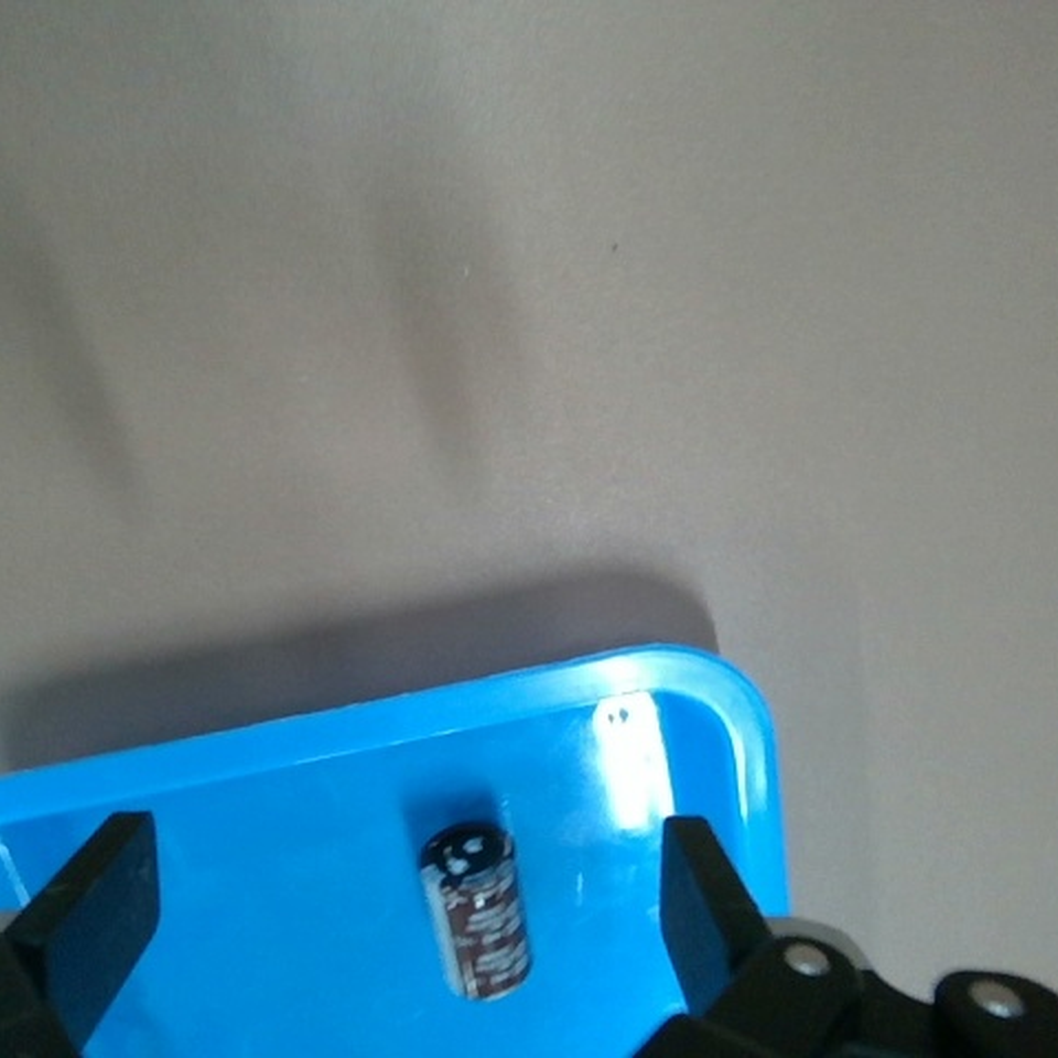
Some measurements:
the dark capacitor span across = 2.7 cm
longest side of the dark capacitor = 5.4 cm
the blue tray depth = 27.2 cm
